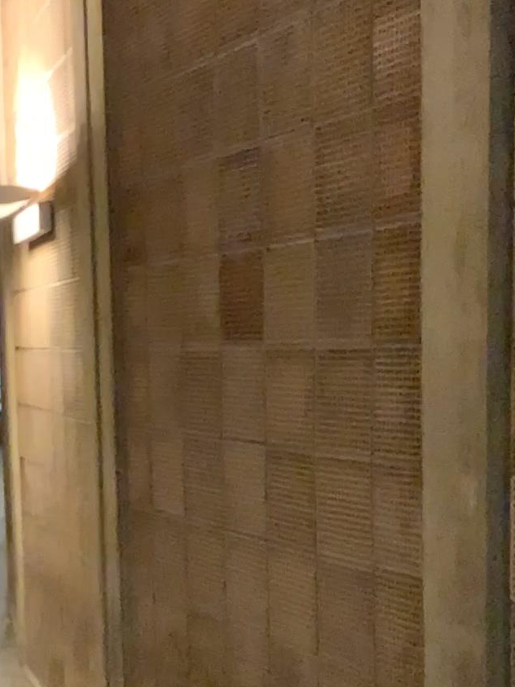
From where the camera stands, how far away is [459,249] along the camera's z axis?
2.57 meters

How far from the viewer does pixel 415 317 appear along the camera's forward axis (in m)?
2.68

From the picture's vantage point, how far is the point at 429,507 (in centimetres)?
263

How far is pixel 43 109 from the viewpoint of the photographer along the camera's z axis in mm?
4785

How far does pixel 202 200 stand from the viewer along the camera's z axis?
3631 millimetres

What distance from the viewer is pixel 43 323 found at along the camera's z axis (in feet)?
16.3

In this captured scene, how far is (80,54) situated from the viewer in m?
4.46

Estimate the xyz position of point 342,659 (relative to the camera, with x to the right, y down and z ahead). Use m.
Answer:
(0.20, 0.74, 3.01)

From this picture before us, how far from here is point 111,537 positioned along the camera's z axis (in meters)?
4.31

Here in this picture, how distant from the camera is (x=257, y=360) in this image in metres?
3.36

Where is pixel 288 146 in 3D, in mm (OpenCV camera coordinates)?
(72, -466, 3201)

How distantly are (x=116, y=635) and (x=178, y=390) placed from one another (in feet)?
3.22

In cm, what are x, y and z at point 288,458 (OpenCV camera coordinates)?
(8, 28, 322)
